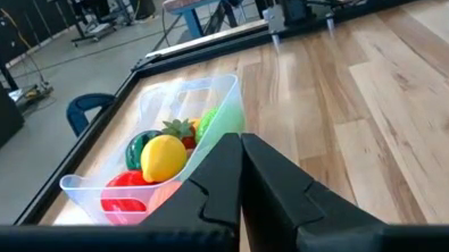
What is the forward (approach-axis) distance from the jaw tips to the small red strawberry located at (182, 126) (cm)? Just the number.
28.4
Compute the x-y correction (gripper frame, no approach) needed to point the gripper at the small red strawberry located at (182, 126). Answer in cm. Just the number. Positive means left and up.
(4.5, -12.9)
